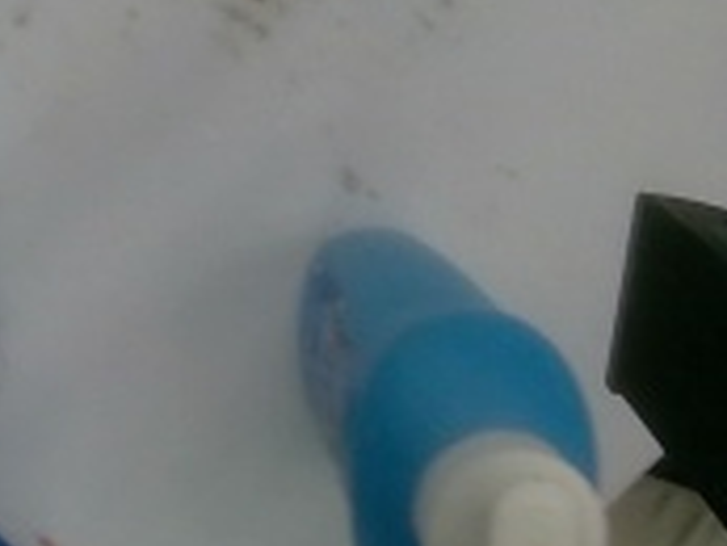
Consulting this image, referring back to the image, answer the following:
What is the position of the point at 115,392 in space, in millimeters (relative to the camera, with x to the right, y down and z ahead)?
(-97, 47, 348)

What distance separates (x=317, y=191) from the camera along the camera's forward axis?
0.347 metres

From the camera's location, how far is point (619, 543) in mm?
543

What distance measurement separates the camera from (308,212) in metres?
0.348

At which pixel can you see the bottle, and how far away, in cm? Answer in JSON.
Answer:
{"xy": [447, 451], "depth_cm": 17.9}

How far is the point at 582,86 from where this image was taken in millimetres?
356

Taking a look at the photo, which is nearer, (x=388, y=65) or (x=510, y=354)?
(x=510, y=354)

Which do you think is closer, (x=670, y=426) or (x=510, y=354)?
(x=670, y=426)

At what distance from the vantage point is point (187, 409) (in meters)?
0.353

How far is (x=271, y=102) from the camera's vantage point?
0.340 metres

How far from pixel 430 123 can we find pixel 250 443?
14.1 cm

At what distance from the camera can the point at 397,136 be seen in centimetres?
34.9

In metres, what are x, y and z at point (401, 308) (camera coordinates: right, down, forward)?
(0.008, 0.008, 0.223)

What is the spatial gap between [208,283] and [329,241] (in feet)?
0.163

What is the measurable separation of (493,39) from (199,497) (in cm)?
20.9

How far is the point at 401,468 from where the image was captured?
0.186 metres

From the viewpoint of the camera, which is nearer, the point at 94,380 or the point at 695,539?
the point at 94,380

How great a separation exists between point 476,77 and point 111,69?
13.7 centimetres
